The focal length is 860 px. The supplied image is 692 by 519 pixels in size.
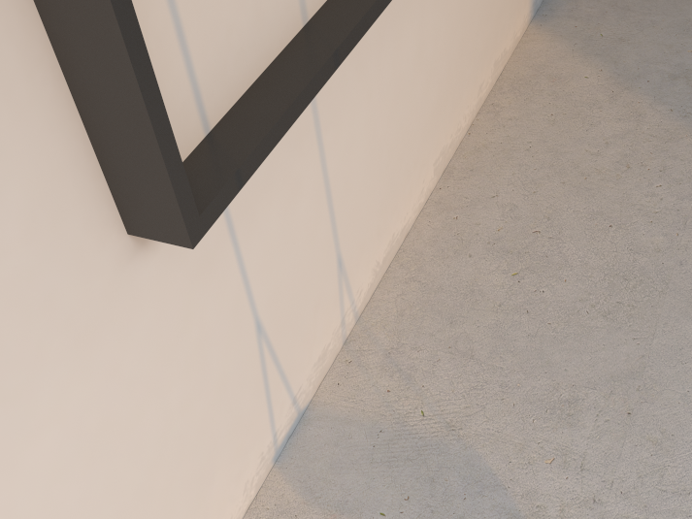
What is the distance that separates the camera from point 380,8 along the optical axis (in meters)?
1.58

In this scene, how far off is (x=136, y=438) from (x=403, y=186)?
1.10m

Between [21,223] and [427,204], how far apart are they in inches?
58.8

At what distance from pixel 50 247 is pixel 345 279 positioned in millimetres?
961

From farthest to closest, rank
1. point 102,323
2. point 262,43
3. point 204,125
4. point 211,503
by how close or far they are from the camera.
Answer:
1. point 211,503
2. point 262,43
3. point 204,125
4. point 102,323

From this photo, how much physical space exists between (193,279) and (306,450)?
595mm

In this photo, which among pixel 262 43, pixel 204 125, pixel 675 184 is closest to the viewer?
pixel 204 125

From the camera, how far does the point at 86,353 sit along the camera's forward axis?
1169 millimetres

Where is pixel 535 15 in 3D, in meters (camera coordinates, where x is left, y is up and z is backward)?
(-0.66, 0.85, -3.09)

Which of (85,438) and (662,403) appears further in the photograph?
(662,403)

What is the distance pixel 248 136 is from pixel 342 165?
0.55m

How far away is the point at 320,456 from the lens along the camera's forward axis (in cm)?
180

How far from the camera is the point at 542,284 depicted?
2106 millimetres

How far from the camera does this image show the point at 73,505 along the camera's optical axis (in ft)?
3.92

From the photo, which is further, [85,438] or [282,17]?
[282,17]

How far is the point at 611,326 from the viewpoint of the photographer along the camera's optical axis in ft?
6.48

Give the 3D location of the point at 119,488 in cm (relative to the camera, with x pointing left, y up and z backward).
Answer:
(35, -35, -129)

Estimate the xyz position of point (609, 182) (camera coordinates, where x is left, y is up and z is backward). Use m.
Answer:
(-0.72, 0.21, -2.37)

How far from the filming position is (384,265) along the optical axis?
2189 mm

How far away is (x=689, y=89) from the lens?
2.65 meters

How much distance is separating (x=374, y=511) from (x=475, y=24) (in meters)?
1.43

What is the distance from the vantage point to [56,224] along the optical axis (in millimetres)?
1076

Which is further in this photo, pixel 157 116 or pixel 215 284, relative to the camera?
pixel 215 284
